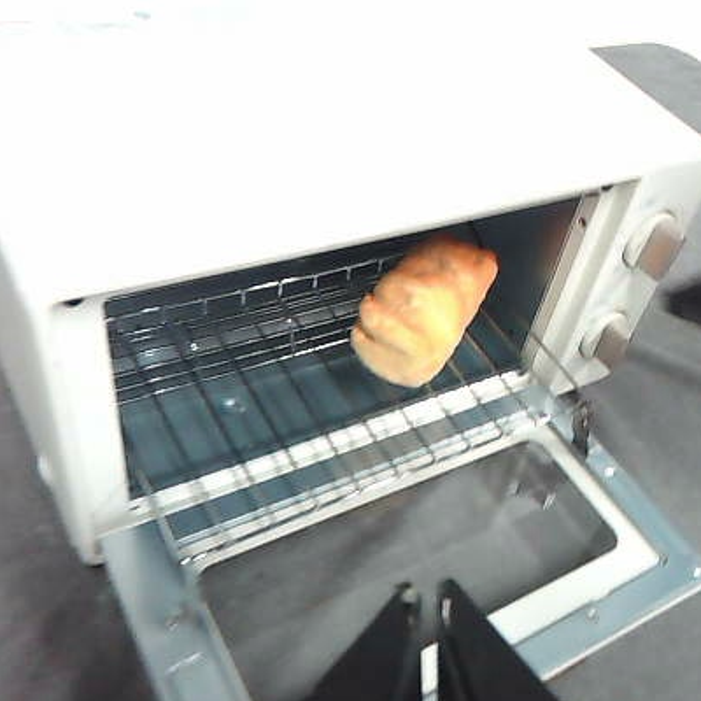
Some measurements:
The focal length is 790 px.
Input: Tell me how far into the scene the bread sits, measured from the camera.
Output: 0.433 m
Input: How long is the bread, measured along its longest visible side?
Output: 0.091 m
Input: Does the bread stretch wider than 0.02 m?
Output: yes
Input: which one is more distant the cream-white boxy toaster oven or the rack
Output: the rack
